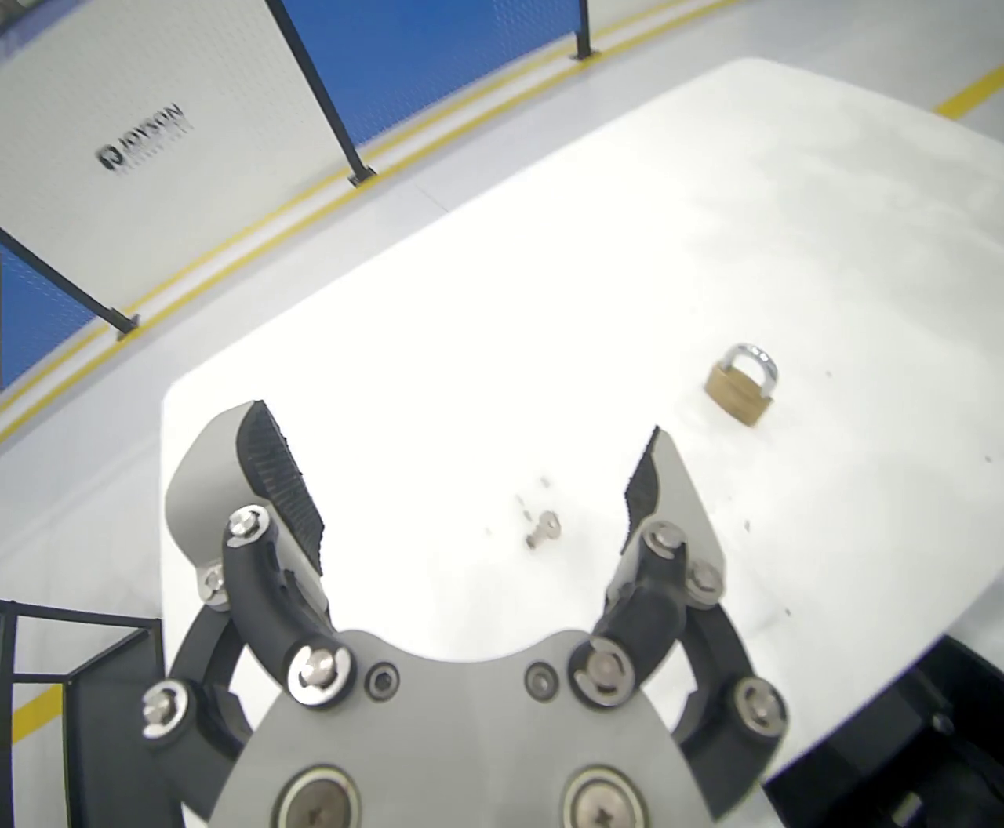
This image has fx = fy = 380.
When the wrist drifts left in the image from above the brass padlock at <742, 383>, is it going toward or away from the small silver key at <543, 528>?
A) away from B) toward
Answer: B) toward
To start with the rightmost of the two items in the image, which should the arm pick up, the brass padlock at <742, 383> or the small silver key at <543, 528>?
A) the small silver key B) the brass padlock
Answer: B) the brass padlock
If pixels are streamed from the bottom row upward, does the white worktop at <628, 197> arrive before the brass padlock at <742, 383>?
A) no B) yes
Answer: A) no
